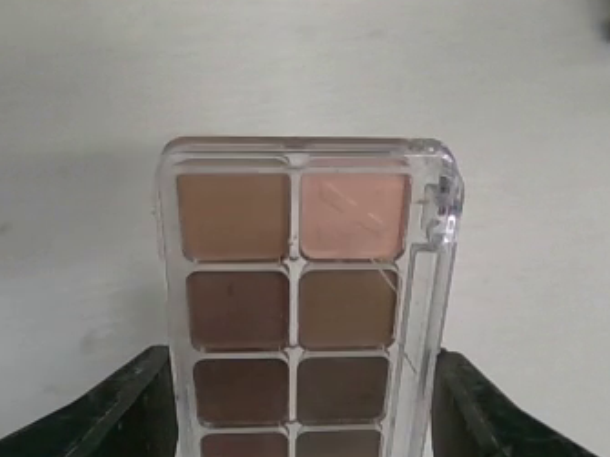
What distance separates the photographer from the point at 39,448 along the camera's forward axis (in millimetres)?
91

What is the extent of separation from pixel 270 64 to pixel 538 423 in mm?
164

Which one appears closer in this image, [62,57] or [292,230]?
[292,230]

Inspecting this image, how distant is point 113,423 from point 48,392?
0.147 meters

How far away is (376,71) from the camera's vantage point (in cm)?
24.6

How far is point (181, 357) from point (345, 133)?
126mm

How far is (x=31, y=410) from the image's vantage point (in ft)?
0.769

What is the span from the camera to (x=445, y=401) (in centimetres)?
12.3

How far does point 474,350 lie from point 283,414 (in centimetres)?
15.2

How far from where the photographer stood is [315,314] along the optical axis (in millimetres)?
139

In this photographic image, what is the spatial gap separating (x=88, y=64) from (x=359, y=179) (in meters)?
0.123

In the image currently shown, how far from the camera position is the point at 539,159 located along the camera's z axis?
0.274m

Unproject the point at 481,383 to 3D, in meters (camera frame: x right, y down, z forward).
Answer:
(0.030, 0.026, 0.118)

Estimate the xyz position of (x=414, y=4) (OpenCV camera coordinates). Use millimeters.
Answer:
(37, -75, 245)

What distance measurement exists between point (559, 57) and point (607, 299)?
105mm

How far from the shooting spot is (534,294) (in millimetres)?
287

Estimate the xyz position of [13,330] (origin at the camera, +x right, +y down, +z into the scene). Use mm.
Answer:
(-92, 32, 227)

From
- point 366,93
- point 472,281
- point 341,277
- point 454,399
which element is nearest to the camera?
point 454,399

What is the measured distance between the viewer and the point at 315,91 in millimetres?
241

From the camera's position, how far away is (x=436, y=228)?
134 mm

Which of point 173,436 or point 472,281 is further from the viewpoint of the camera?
point 472,281

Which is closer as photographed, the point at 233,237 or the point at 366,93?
the point at 233,237

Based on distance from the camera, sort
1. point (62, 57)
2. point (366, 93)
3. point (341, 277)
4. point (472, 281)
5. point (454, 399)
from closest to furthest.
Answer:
point (454, 399), point (341, 277), point (62, 57), point (366, 93), point (472, 281)
